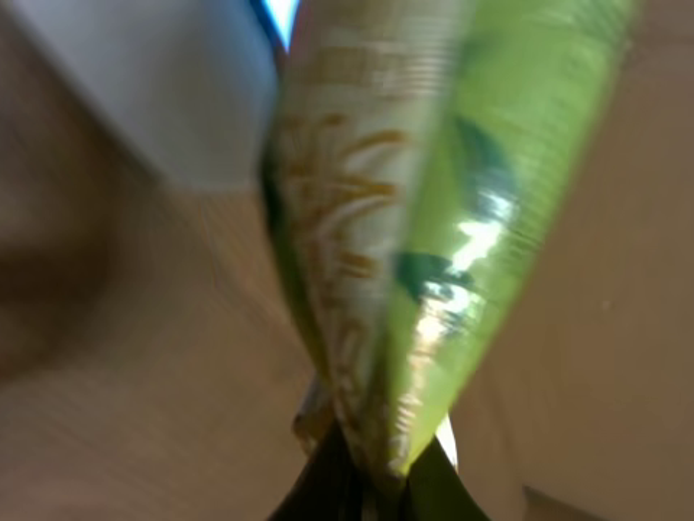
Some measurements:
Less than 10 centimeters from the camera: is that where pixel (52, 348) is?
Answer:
No
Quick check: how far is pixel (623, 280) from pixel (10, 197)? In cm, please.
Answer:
34.8 centimeters
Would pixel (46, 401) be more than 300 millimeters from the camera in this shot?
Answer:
No
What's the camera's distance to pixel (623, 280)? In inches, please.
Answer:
12.7 inches
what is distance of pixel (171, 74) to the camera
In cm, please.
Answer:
13.7 centimeters
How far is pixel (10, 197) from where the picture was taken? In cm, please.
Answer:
14.2 centimeters
